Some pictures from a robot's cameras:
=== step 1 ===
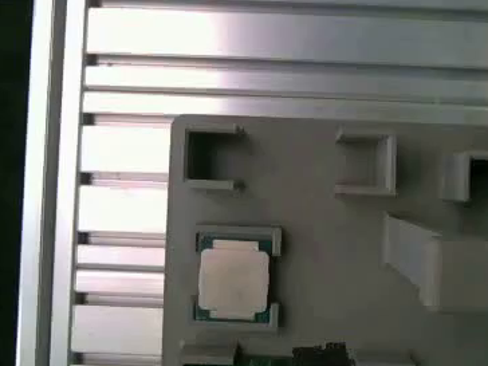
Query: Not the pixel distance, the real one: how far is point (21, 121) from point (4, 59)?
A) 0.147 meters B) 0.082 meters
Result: A
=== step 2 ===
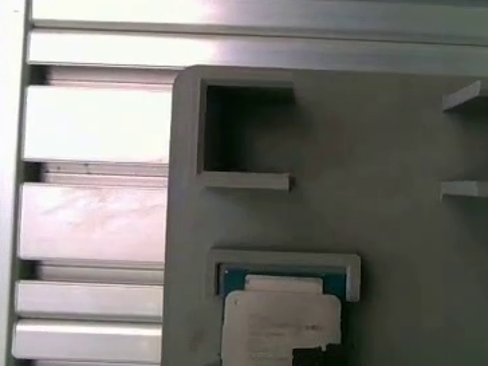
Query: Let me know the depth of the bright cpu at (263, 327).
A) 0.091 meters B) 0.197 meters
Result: B
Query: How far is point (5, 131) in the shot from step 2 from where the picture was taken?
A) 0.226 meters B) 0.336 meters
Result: A
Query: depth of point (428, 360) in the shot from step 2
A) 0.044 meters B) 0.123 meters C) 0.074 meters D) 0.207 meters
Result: D
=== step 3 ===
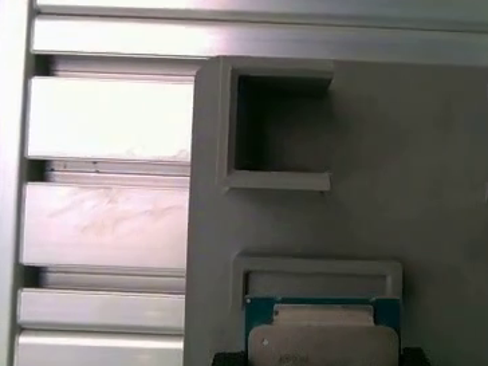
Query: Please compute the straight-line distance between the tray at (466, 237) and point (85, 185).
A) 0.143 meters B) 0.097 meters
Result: A
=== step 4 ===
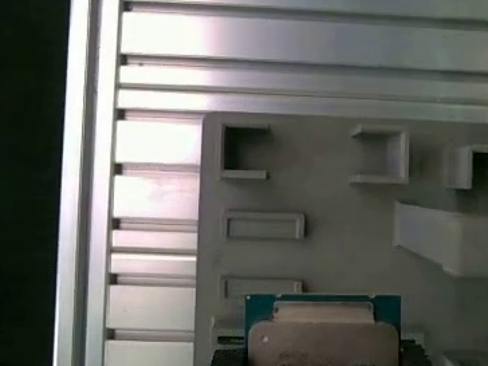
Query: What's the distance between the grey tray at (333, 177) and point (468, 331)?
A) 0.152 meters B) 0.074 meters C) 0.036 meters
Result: A
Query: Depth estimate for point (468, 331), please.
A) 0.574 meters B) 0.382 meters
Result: B
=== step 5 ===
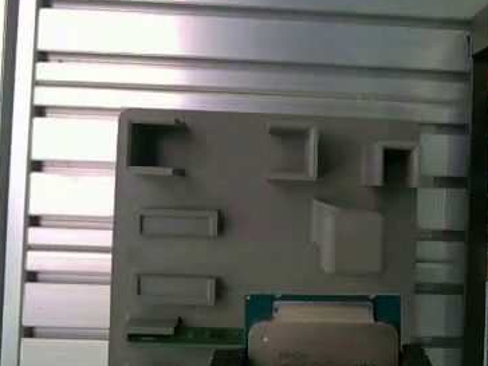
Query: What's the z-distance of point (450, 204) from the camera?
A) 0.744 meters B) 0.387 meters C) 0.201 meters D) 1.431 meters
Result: B
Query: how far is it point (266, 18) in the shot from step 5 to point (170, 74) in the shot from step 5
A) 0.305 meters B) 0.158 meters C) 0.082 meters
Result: C
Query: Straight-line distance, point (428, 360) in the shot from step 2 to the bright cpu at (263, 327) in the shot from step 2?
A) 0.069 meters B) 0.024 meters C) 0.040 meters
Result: A
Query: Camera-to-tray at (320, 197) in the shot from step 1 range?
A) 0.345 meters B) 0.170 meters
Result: A
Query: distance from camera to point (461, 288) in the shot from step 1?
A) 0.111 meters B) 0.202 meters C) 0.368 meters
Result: B
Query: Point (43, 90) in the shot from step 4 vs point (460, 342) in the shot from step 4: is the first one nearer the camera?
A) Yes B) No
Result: B
